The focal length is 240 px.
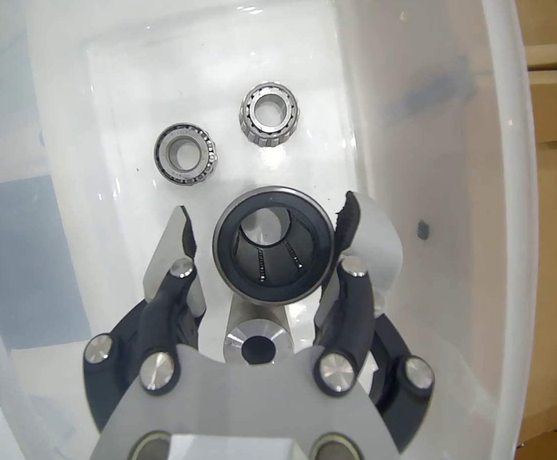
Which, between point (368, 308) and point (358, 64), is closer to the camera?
point (368, 308)

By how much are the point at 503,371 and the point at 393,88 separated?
12.9 centimetres

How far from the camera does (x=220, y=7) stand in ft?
0.436

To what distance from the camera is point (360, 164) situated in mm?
161

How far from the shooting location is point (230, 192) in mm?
160

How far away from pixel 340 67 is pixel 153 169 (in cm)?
14.3

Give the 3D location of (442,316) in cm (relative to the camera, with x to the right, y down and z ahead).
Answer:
(7.9, 4.2, 12.1)

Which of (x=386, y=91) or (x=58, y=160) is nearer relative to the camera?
(x=386, y=91)

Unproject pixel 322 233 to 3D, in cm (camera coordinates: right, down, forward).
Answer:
(1.7, 0.1, 10.0)

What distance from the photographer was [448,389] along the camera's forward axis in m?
0.126

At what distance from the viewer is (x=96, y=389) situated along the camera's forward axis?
0.063 m

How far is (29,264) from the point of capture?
160 millimetres

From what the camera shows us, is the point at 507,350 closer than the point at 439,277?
Yes

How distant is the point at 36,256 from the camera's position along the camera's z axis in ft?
0.521

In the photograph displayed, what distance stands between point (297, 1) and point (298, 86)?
5.4cm

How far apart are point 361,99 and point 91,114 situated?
0.590ft

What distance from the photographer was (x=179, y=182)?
5.58 inches

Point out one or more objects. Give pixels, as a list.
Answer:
- black sleeve (274, 253)
